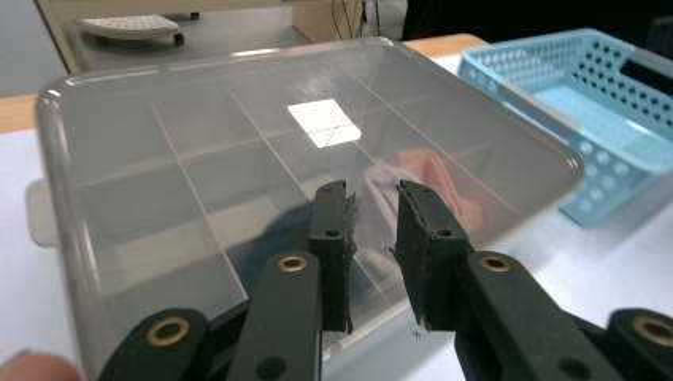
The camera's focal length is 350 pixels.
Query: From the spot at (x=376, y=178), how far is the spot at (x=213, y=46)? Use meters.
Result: 1.809 meters
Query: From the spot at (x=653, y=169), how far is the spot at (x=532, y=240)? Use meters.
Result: 0.100 meters
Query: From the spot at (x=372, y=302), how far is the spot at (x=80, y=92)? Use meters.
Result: 0.234 meters
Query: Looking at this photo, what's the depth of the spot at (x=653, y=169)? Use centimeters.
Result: 26.0 centimeters
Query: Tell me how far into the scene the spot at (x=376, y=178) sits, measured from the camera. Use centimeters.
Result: 21.0 centimeters
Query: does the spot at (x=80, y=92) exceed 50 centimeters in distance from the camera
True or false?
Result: false
